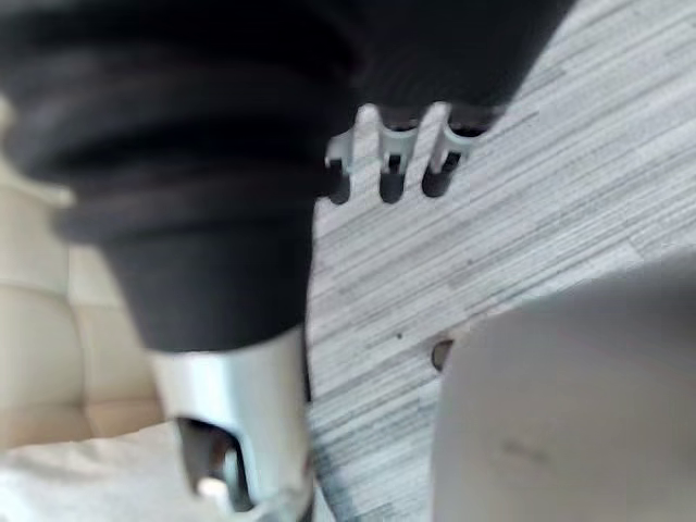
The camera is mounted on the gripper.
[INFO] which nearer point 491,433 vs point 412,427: point 491,433
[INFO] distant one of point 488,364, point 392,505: point 392,505
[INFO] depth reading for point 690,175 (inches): 22.3
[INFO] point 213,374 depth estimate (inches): 2.3
